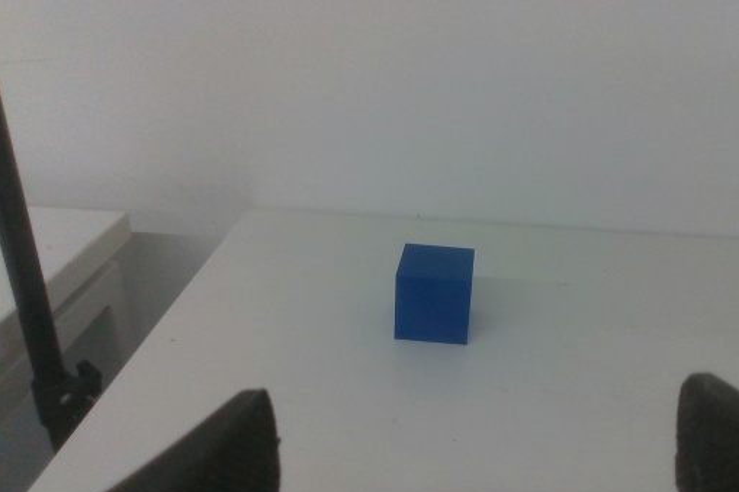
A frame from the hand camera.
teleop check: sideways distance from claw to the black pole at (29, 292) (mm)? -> Left by 286 mm.
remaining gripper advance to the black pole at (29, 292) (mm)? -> 297 mm.
